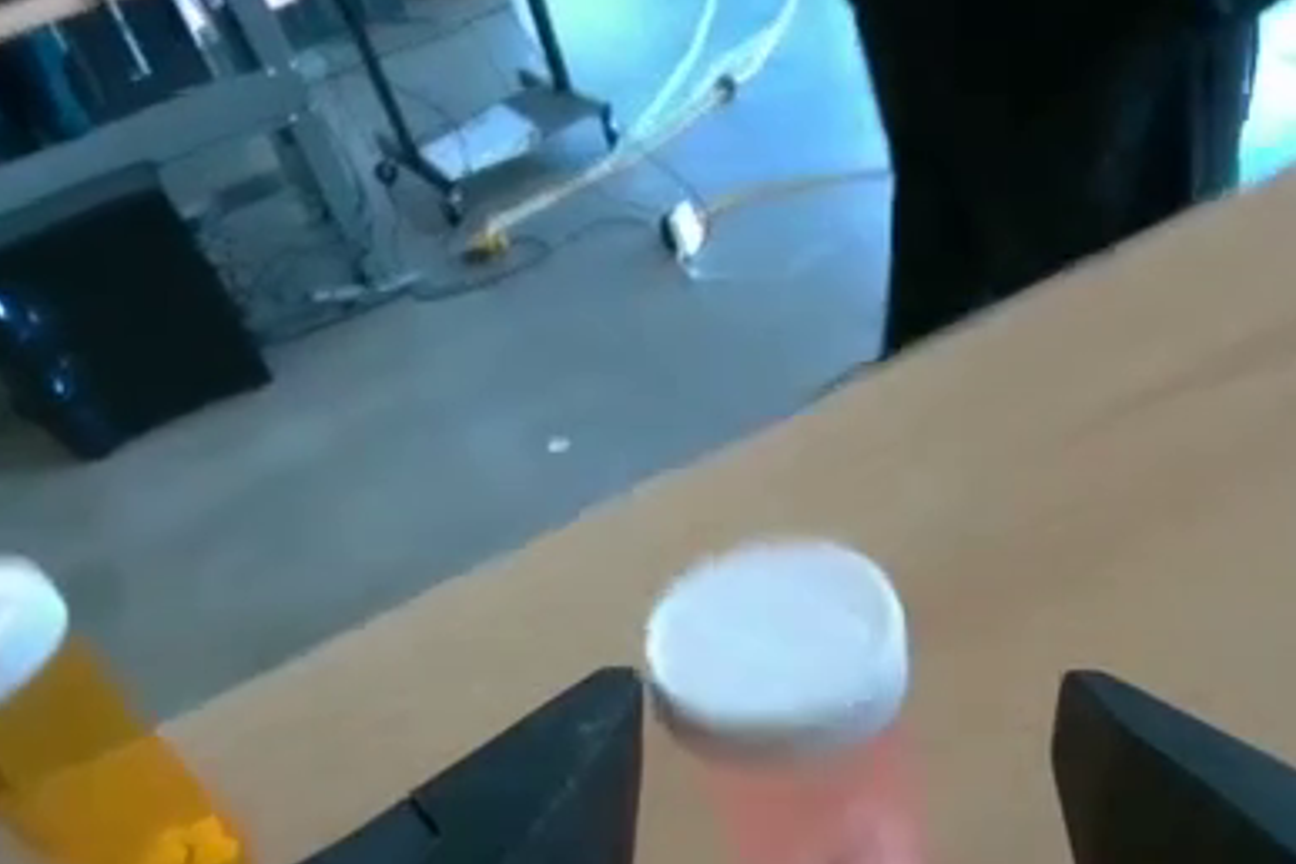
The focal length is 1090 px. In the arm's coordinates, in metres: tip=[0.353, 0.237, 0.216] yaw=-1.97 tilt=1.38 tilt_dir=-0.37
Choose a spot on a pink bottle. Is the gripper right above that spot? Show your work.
Pink bottle: at (805, 775)
Going straight down, the gripper lands at: (849, 734)
Error right in the picture ≈ -0.004 m
Error up in the picture ≈ 0.000 m
Picture right, in the arm's axes = (cos(yaw), sin(yaw)) = (cos(-1.97), sin(-1.97)) = (-0.389, -0.921)
Picture up, in the arm's axes = (-sin(yaw), cos(yaw)) = (0.921, -0.389)
Move = error right · picture right + error up · picture up = -0.004 · (-0.389, -0.921) + 0.000 · (0.921, -0.389) = (0.002, 0.004) m
New position = tip + move = (0.353, 0.237) + (0.002, 0.004) = (0.355, 0.241) m
Length of the move = √(0.002² + 0.004²) = 0.004 m
Lined up (within 0.02 m)? 0.004 < 0.02, so yes
